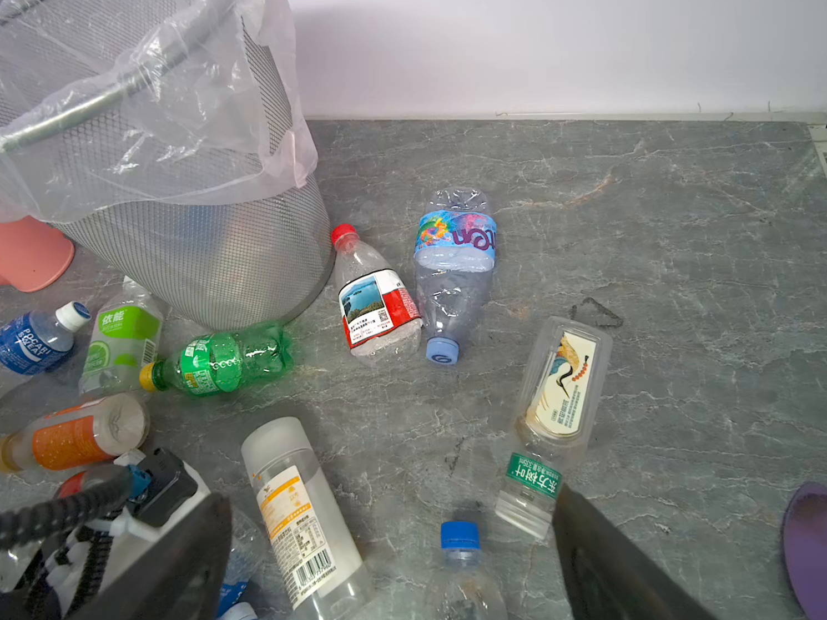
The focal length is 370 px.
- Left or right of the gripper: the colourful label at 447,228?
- Pretty sure it's right.
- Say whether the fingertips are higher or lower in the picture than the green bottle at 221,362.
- In the picture, the fingertips appear lower than the green bottle at 221,362.
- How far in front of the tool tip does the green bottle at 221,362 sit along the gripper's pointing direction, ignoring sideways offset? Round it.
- About 0.25 meters along the axis.
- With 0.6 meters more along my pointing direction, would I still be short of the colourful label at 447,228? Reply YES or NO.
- NO
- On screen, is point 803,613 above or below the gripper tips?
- In the picture, point 803,613 is below the gripper tips.
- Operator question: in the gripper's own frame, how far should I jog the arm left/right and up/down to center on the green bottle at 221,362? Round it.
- Go 0.17 meters to the left and 0.13 meters down.
